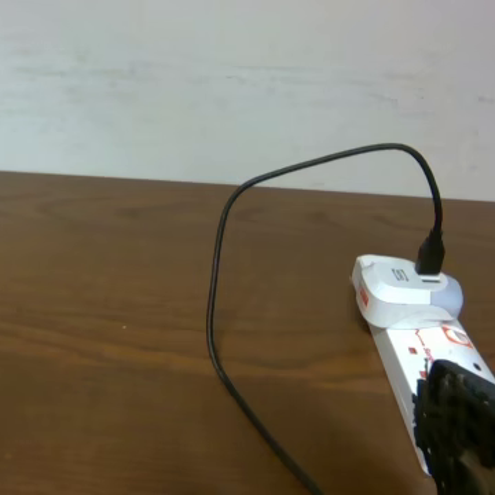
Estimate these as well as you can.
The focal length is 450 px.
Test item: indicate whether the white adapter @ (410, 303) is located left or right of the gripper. Right.
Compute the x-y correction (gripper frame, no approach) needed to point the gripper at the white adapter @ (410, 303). Right by 16.2 centimeters / down by 10.4 centimeters.
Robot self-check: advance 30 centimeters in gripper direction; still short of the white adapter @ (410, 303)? No.
